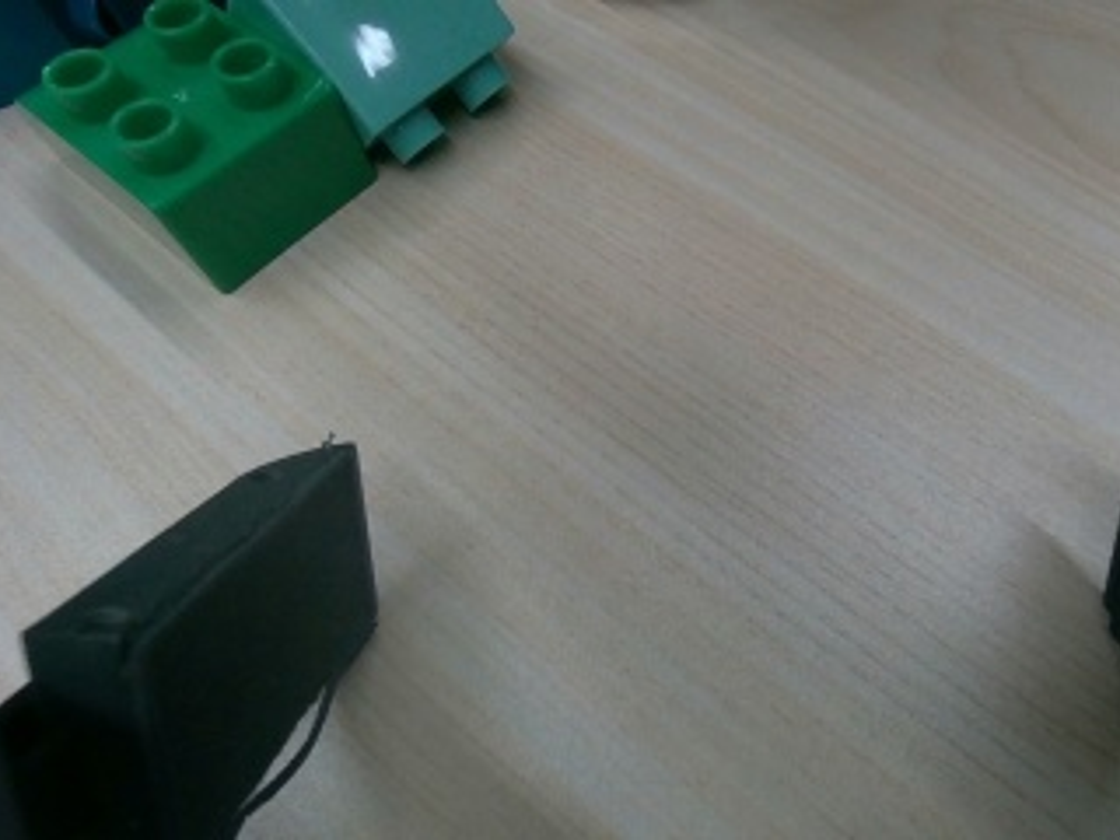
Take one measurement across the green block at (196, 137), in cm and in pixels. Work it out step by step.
Physical span ≈ 2.9 cm
Endpoints: (136, 201), (278, 51)
Span in pixels = √((278 − 136)² + (201 − 51)²) = 207 px
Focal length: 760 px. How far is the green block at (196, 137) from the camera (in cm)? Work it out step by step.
Depth = focal length × physical span ÷ span in pixels = 760 × 2.9 ÷ 207 = 10.6 cm
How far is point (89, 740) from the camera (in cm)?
5.1
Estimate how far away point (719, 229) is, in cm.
12.5
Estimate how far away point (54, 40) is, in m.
0.13
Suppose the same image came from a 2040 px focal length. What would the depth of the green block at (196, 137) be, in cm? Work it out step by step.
Depth = focal length × physical span ÷ span in pixels = 2040 × 2.9 ÷ 207 = 28.6 cm
